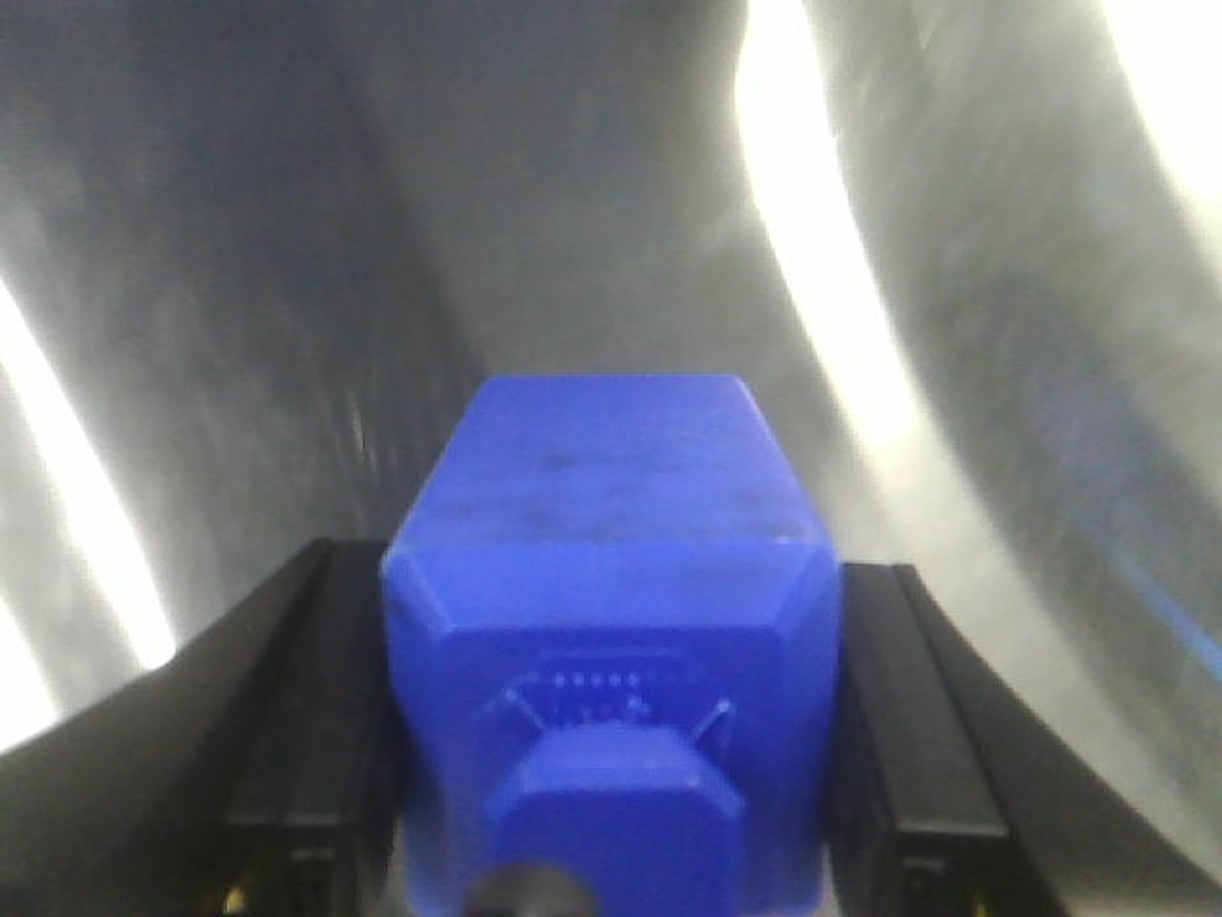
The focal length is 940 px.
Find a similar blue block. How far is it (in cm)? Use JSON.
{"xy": [613, 568], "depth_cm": 8.5}
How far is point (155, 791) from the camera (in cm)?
6.3
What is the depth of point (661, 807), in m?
0.078
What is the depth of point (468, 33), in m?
0.320
